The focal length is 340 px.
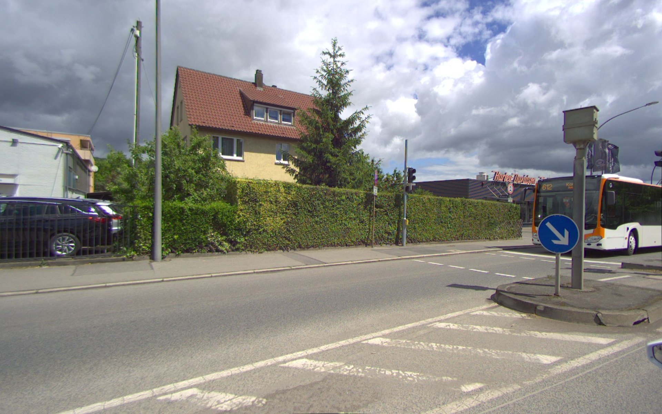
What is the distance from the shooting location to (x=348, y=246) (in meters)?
12.2

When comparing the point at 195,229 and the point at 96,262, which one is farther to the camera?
the point at 195,229

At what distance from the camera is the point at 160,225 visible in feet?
29.6

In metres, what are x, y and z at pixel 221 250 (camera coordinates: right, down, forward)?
(-3.33, 1.18, 10.09)

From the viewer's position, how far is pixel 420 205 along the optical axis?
49.0 ft

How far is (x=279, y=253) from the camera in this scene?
10.3 meters

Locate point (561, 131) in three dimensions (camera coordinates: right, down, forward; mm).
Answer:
(3861, -1272, 5752)

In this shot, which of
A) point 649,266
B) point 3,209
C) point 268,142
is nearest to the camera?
point 3,209

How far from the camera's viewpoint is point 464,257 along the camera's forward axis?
11.0m

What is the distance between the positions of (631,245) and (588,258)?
27.1 ft

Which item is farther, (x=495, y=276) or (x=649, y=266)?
(x=649, y=266)

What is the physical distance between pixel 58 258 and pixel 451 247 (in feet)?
40.0

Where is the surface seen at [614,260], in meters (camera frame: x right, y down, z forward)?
(8.71, 1.53, 10.51)

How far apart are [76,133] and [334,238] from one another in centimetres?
4911

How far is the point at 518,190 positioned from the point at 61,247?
15.8 metres

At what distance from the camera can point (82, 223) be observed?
888 centimetres

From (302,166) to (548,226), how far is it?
12.7 meters

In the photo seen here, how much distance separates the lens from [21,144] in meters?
23.0

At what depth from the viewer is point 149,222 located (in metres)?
8.96

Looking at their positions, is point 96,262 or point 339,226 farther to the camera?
point 339,226

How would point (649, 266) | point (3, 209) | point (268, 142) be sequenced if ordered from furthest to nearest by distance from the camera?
point (268, 142), point (649, 266), point (3, 209)

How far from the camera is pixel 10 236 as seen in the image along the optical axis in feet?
24.7

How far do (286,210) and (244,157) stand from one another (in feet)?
44.9
